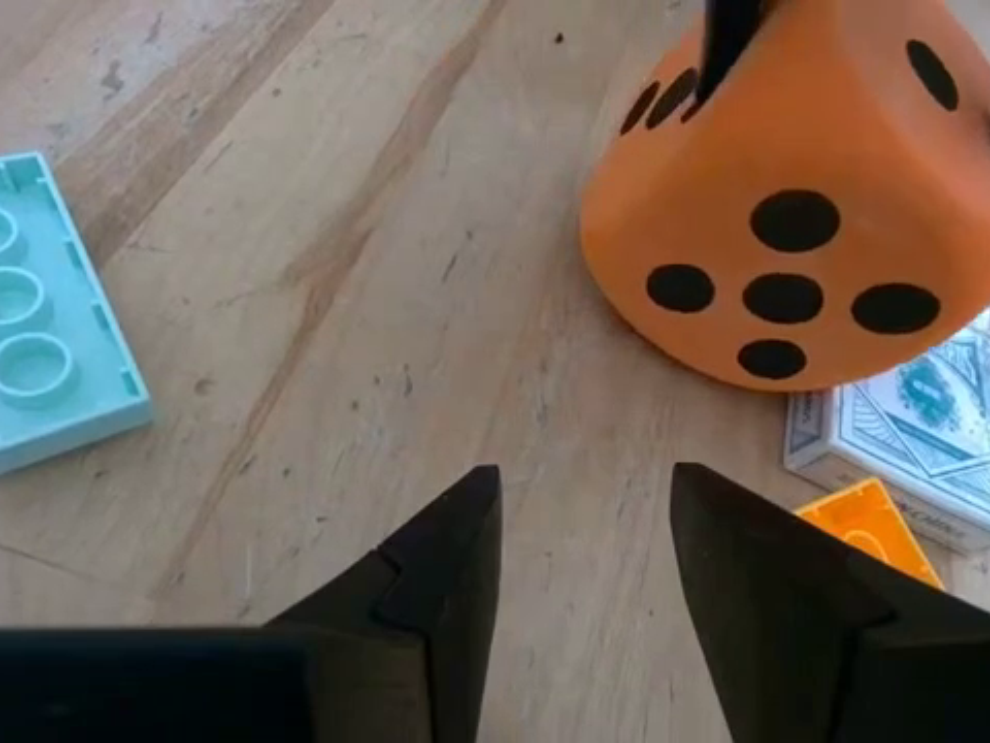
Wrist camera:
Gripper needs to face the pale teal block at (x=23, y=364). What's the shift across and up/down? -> Left by 4.0 inches, then up by 0.6 inches
